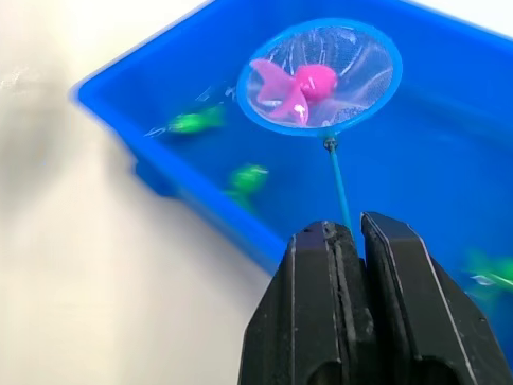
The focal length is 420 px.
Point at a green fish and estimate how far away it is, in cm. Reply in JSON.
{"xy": [188, 123], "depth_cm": 29.0}
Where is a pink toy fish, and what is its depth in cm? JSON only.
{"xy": [313, 84], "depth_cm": 18.9}
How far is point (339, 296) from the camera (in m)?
0.066
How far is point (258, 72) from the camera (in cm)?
19.3
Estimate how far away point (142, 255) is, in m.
0.268
